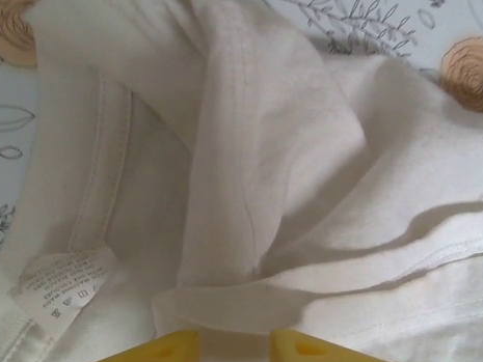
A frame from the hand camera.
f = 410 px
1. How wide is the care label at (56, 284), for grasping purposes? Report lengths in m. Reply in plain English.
From the image, the width of the care label at (56, 284) is estimated at 0.026 m.
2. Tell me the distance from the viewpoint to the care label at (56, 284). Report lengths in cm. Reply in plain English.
The care label at (56, 284) appears at a camera distance of 12.6 cm.
